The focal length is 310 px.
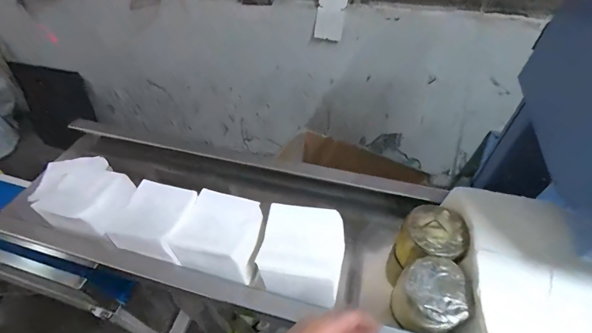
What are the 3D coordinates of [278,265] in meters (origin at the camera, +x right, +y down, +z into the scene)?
(-0.026, 0.153, 0.481)

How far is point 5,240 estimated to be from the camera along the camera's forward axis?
0.573 m

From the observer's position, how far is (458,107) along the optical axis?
129.1cm

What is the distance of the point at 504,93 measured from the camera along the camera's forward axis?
46.48 inches

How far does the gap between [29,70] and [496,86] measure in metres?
2.412

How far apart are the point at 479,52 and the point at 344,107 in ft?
1.890

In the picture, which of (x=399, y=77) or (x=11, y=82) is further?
(x=11, y=82)

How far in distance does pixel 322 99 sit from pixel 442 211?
1061 mm

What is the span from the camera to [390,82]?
4.440ft

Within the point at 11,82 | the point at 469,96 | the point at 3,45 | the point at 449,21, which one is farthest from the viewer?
the point at 11,82

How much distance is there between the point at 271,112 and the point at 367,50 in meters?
0.639

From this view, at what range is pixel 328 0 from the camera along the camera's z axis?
1.161 meters

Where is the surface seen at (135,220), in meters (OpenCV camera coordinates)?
(-0.281, 0.094, 0.544)

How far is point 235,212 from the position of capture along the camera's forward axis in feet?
1.736

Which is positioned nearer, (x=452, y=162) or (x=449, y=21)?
(x=449, y=21)

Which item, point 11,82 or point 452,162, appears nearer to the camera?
point 452,162

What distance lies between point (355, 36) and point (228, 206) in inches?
36.84

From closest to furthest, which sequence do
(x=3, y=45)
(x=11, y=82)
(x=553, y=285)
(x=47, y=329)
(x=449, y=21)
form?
(x=553, y=285) → (x=449, y=21) → (x=47, y=329) → (x=3, y=45) → (x=11, y=82)

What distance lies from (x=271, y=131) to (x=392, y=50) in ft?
2.628

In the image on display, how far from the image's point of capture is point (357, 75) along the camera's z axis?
4.441 ft

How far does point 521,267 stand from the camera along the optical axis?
423 mm

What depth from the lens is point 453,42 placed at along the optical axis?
1.177 meters

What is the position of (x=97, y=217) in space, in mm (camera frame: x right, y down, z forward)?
(-348, 89, 546)
